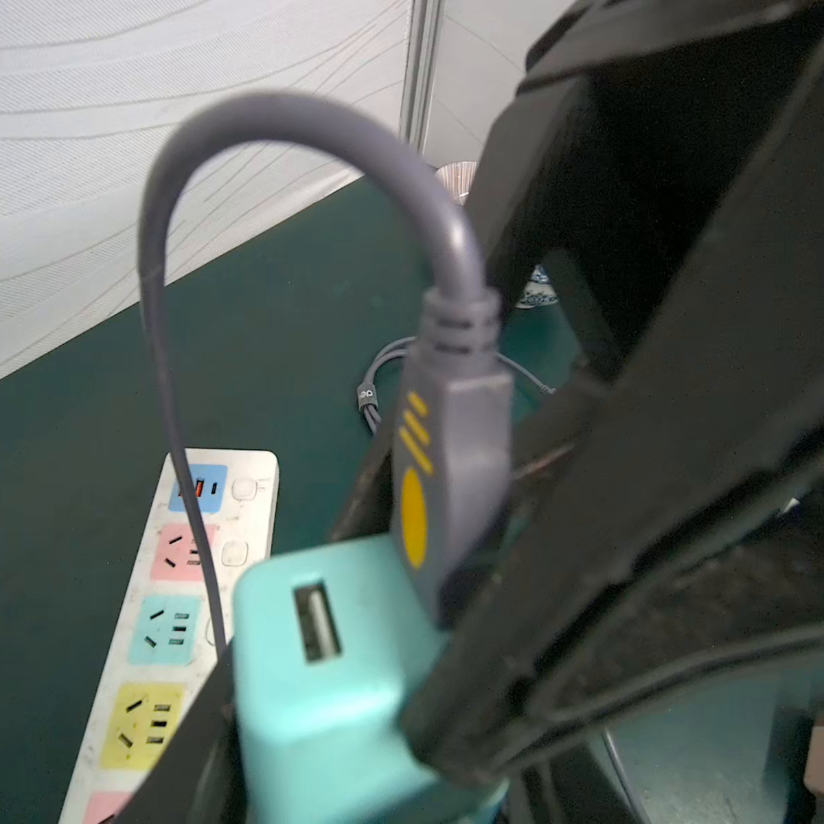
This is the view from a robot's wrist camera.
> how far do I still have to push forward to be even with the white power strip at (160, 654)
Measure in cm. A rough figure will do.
10 cm
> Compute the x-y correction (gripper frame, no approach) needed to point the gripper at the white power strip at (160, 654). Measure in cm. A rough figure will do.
left 10 cm and down 14 cm
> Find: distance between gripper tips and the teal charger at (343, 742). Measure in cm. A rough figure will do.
4 cm
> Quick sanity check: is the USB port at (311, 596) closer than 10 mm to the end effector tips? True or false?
false
